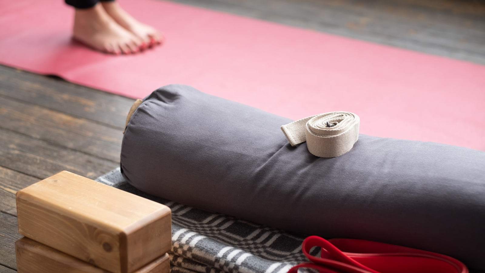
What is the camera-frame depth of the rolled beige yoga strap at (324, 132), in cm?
162.1
